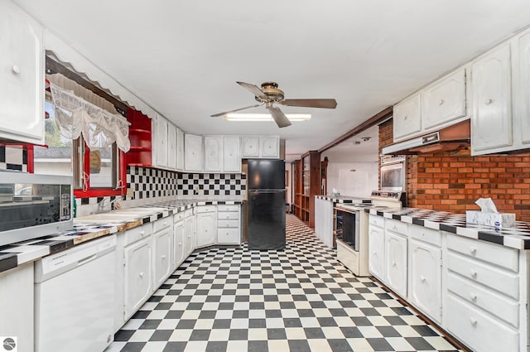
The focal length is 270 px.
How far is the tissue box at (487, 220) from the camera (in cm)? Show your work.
Edges: (465, 217), (515, 221)
True size ~ 35.8 cm
Apparent size = sqrt((515 - 465)**2 + (221 - 217)**2) = 50 px
Distance from the camera = focal length * true size / apparent size = 270 * 35.8 / 50 = 193.3 cm
